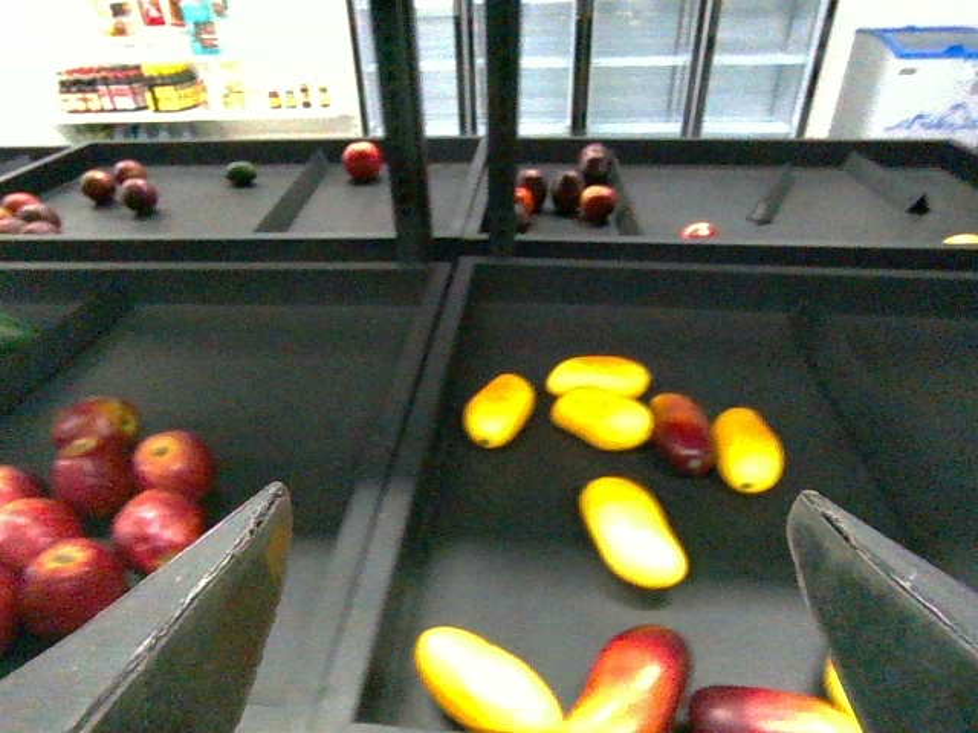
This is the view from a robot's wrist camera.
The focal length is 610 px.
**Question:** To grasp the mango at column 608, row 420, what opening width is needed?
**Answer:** The true width of the mango at column 608, row 420 is 6.6 cm.

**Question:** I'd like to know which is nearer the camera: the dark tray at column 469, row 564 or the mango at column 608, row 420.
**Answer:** In the comparison between the dark tray at column 469, row 564 and the mango at column 608, row 420, the closer to the camera is the dark tray.

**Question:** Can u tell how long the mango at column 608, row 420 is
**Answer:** The estimate for the length of the mango at column 608, row 420 is 11.5 cm.

